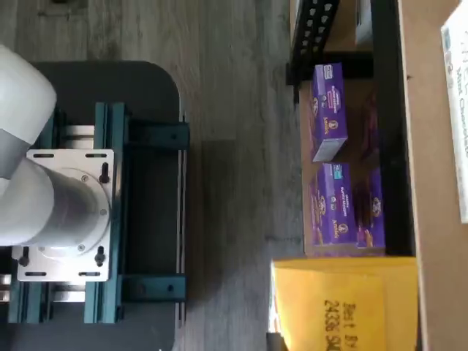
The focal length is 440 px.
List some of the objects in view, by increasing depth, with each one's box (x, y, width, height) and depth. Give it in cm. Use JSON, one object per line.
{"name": "purple box", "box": [310, 163, 47, 82], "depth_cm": 75.0}
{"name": "purple box", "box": [310, 63, 37, 99], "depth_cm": 77.5}
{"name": "purple box", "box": [354, 169, 31, 79], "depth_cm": 83.3}
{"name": "shelf", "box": [288, 0, 127, 255], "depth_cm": 98.5}

